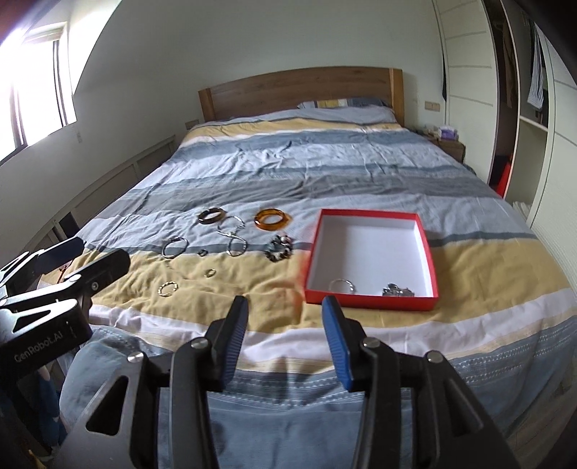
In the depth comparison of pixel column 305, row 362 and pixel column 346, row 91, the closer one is pixel column 305, row 362.
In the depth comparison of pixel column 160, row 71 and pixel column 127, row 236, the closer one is pixel column 127, row 236.
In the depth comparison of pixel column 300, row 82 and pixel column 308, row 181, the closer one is pixel column 308, row 181.
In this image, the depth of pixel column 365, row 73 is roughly 1.4 meters.
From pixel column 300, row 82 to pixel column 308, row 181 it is 1.4 meters.
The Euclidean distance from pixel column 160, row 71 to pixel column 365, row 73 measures 2.0 meters.
